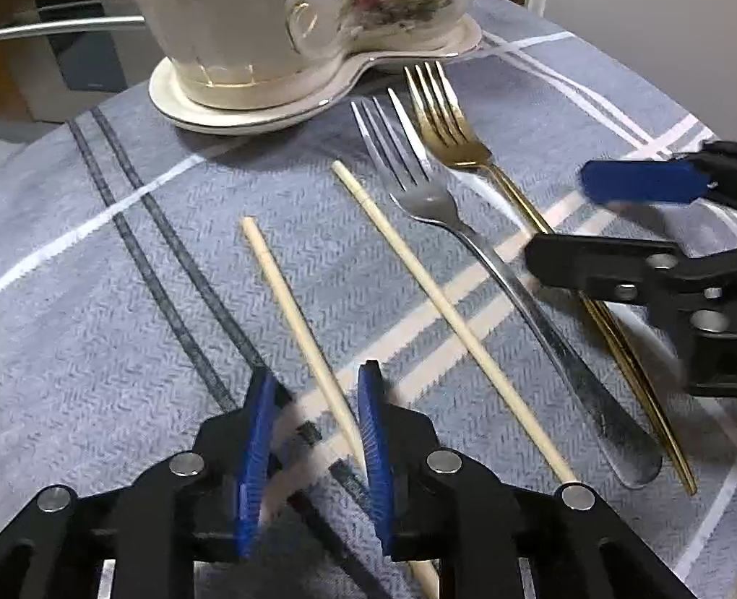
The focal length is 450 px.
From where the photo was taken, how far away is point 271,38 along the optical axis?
13.8 cm

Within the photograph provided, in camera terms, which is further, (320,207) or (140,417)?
(320,207)

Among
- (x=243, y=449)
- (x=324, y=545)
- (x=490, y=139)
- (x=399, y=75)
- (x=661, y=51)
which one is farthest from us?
(x=661, y=51)

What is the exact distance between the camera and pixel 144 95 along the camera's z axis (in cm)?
20.3

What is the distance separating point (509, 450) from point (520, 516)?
0.06m

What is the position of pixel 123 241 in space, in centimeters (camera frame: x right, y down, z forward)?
(-9.5, -2.2, 15.4)

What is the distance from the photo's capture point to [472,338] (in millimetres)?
141

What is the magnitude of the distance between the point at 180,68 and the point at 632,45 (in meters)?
0.37

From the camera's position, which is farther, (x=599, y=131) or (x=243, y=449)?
(x=599, y=131)

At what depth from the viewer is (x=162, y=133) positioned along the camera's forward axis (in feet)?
0.62

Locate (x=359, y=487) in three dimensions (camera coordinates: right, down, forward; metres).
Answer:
(-0.002, 0.053, 0.118)

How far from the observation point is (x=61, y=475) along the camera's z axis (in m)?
0.11

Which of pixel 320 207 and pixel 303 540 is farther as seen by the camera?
pixel 320 207

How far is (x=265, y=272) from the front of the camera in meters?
0.15

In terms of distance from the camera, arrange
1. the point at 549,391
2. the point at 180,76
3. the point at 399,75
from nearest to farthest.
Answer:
1. the point at 549,391
2. the point at 180,76
3. the point at 399,75

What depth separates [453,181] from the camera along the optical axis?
18.3 cm

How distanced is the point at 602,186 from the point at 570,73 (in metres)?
0.12

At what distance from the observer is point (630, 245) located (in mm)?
116

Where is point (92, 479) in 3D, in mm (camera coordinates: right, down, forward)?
(-81, 57, 108)

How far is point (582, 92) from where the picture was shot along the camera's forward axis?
23.3cm

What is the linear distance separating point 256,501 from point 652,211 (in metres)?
0.21

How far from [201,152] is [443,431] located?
153mm

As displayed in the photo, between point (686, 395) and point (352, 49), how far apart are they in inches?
8.19
